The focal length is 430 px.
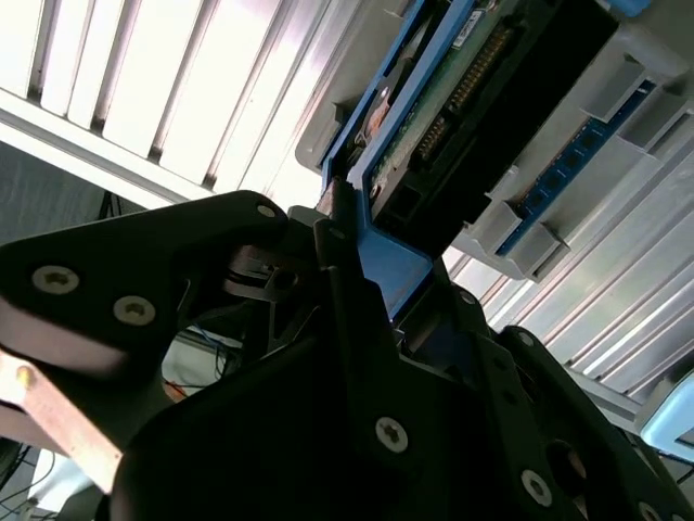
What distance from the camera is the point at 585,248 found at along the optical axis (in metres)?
0.333

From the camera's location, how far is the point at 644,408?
1.315 feet

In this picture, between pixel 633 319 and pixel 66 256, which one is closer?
pixel 66 256

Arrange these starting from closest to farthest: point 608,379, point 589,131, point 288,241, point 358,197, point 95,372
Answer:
point 95,372
point 288,241
point 358,197
point 589,131
point 608,379

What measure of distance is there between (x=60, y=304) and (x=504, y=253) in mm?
278

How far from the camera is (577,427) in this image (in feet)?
0.321

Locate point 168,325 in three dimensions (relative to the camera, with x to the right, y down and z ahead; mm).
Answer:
(-30, 11, 72)

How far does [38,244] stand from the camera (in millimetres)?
73

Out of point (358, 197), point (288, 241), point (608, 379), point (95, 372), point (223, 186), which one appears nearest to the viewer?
point (95, 372)

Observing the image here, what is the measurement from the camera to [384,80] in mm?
215

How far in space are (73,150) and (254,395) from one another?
0.987 ft

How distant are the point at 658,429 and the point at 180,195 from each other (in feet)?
1.509

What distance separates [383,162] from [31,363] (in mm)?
119

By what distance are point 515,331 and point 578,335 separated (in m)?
0.306

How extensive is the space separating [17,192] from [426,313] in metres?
1.454

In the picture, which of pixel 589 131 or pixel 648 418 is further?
pixel 648 418

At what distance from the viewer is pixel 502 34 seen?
0.106m

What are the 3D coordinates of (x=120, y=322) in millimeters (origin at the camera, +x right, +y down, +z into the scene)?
(-36, 10, 68)

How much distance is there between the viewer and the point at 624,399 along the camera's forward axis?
424 millimetres

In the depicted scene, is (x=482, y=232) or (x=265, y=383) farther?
(x=482, y=232)

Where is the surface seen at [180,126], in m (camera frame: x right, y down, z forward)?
(-0.110, -0.087, 0.286)

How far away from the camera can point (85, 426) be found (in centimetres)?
6.3

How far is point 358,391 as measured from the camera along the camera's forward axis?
0.071m
